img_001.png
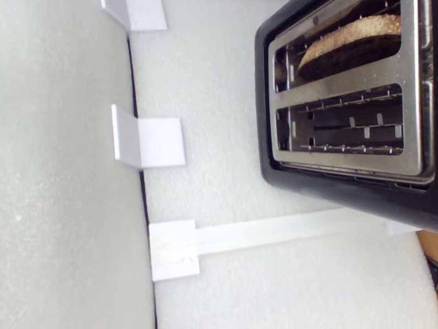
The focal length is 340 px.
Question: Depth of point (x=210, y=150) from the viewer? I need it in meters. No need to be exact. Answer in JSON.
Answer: {"result_m": 0.50}

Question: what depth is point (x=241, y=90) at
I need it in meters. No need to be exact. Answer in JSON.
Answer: {"result_m": 0.53}

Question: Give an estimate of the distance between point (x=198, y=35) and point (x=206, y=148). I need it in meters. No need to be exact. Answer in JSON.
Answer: {"result_m": 0.18}

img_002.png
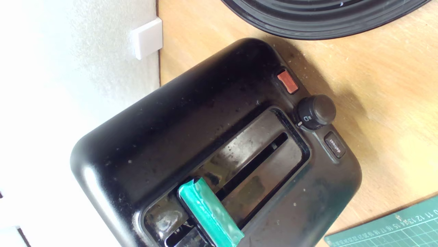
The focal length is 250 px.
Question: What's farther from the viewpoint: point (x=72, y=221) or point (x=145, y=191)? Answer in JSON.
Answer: {"result": "point (x=72, y=221)"}

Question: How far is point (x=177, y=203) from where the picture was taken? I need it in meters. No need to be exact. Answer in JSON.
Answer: {"result_m": 0.18}

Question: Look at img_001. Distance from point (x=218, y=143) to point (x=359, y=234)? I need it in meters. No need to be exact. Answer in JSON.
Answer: {"result_m": 0.25}

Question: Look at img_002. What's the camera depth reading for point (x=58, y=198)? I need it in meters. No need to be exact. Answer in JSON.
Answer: {"result_m": 0.54}

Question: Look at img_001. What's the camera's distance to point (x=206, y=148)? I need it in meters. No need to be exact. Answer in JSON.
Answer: {"result_m": 0.49}

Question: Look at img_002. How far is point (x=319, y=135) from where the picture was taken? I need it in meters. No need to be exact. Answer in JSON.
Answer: {"result_m": 0.24}

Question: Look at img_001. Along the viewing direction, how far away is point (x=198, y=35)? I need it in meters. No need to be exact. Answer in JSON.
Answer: {"result_m": 0.54}

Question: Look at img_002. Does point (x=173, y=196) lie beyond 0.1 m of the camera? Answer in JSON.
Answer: {"result": true}

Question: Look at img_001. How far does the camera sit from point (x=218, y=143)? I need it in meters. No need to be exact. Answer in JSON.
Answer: {"result_m": 0.50}

